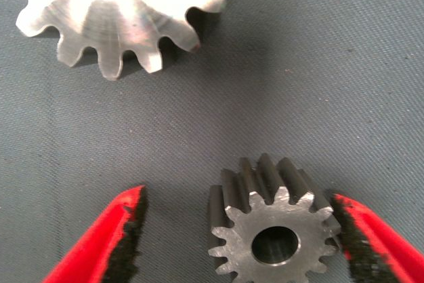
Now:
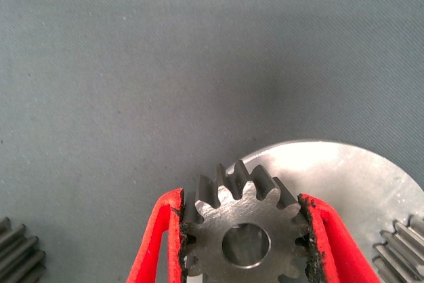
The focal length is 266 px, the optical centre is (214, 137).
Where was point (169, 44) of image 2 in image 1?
out of view
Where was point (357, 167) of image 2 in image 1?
out of view
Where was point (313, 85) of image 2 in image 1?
out of view
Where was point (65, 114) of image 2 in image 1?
out of view
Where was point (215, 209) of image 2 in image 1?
moved
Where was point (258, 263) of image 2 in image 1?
moved
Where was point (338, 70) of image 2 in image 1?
out of view
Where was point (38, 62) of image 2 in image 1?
out of view
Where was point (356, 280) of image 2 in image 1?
on the gripper
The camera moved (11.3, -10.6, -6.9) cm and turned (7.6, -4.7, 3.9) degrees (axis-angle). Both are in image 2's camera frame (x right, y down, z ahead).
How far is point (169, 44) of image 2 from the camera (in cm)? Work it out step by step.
Match in image 1: out of view, so can't triangulate
Estimated depth ≈ 13.3 cm
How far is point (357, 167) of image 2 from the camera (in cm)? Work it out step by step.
Match in image 1: out of view, so can't triangulate
Estimated depth ≈ 13.8 cm
